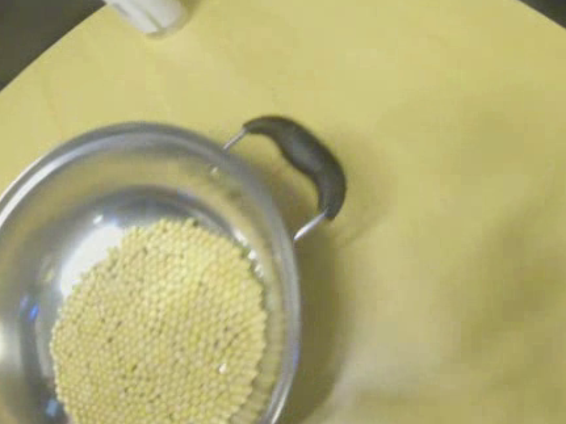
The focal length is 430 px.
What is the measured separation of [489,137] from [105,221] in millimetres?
301

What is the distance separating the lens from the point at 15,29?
17.71 inches

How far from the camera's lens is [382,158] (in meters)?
0.291

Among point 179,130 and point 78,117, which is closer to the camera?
point 179,130

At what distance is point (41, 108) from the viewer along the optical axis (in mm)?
446

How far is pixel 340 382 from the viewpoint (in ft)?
0.774

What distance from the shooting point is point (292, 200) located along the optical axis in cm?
29.4

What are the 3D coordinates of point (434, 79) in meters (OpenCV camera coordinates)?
(0.125, -0.121, 0.308)

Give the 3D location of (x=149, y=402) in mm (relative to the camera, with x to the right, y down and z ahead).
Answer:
(-89, 151, 254)

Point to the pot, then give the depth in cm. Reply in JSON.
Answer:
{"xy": [129, 309], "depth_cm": 29.1}

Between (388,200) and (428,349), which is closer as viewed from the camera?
(428,349)

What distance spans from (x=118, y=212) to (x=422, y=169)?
22.8 cm

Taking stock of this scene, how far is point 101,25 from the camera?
1.580 feet

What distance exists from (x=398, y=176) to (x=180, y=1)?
0.361 m

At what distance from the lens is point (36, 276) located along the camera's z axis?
11.77 inches

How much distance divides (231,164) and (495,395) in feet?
0.724

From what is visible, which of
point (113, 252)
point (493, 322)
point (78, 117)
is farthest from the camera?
point (78, 117)

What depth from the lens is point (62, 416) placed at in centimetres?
25.6
